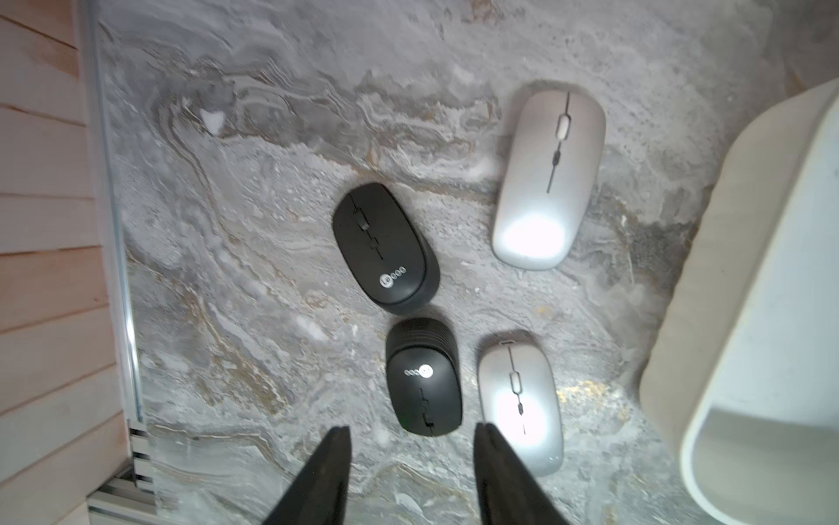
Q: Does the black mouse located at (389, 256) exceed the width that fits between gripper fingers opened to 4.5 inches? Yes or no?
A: no
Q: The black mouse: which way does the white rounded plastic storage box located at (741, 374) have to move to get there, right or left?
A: left
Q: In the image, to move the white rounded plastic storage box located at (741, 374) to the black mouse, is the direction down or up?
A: up
